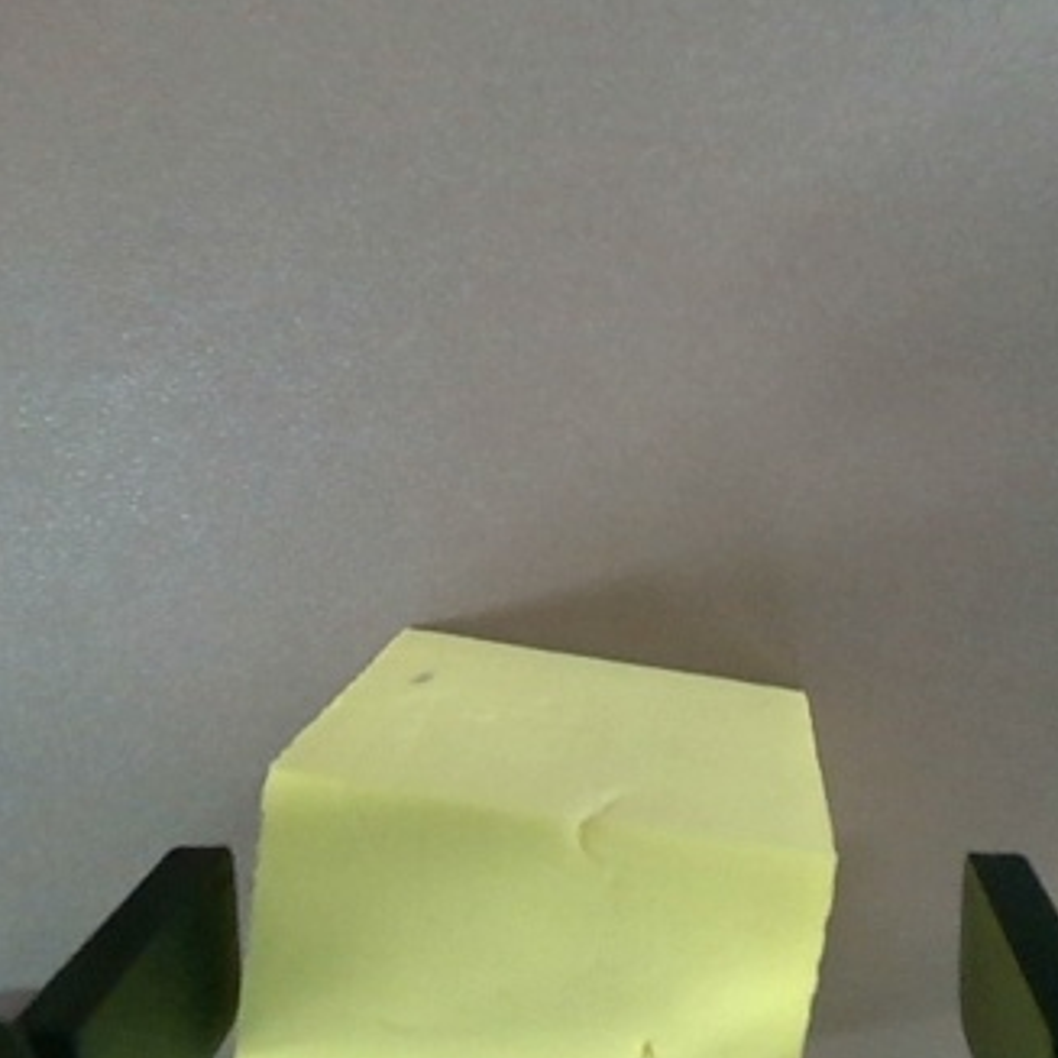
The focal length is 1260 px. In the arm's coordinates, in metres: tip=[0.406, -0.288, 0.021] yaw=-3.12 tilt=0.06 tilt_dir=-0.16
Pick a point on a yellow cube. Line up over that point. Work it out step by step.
Yellow cube: pixel (538, 939)
Where the gripper would land: (597, 924)
Error right in the picture ≈ -0.003 m
Error up in the picture ≈ 0.013 m
Picture right, in the arm's axes = (cos(yaw), sin(yaw)) = (cos(-3.12), sin(-3.12)) = (-1.000, -0.022)
Picture up, in the arm's axes = (-sin(yaw), cos(yaw)) = (0.022, -1.000)
Move = error right × picture right + error up × picture up = -0.003 × (-1.000, -0.022) + 0.013 × (0.022, -1.000) = (0.003, -0.013) m
New position = tip + move = (0.406, -0.288) + (0.003, -0.013) = (0.409, -0.301) m
Length of the move = √(0.003² + (-0.013)²) = 0.013 m
Lined up before moving (within 0.02 m)? 0.013 < 0.02, so yes
